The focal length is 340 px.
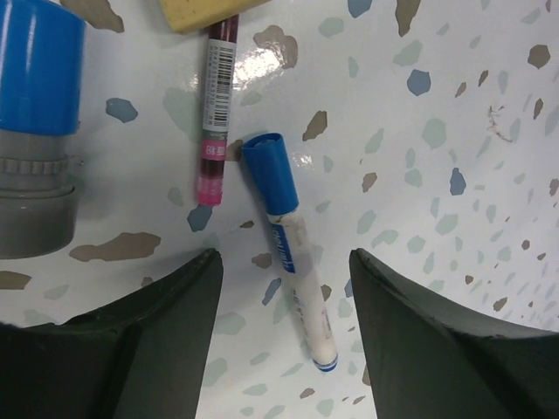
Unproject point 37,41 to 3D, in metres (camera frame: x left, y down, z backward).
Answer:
(0.058, -0.041, -0.079)

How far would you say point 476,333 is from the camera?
0.059m

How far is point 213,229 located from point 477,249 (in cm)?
19.8

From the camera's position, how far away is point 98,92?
11.0cm

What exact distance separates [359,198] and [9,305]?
15.4 cm

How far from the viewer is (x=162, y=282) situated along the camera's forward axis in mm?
102

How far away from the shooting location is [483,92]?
0.619ft

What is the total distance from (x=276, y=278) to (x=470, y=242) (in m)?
0.150

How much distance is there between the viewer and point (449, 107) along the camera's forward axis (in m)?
0.181

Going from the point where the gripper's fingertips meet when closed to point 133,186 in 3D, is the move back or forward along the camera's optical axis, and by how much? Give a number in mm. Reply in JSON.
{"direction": "back", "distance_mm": 24}

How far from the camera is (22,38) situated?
78 millimetres

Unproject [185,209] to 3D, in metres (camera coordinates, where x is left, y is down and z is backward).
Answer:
(0.041, -0.002, -0.138)

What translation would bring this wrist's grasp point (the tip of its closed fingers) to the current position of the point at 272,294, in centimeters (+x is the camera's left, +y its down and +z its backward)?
(0.6, 2.3, -2.7)

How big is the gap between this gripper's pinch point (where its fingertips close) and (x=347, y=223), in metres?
0.047

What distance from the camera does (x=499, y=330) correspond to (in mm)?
64

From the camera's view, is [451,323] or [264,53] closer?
[451,323]

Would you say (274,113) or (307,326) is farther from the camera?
(307,326)

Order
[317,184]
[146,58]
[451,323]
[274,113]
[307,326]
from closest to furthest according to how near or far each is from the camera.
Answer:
[451,323]
[146,58]
[274,113]
[317,184]
[307,326]

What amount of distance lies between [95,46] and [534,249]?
33.8 cm

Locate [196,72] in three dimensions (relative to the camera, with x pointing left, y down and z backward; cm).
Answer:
(3.2, -5.0, -12.0)

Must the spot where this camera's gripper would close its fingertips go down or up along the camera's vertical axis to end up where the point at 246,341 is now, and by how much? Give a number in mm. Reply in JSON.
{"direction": "down", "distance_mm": 49}

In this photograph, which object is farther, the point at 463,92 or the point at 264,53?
the point at 463,92

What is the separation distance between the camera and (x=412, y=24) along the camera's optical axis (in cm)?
15.2

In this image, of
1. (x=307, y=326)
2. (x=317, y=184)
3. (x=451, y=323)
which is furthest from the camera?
(x=307, y=326)

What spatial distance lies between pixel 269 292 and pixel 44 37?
13.4cm

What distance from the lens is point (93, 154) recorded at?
0.116 meters
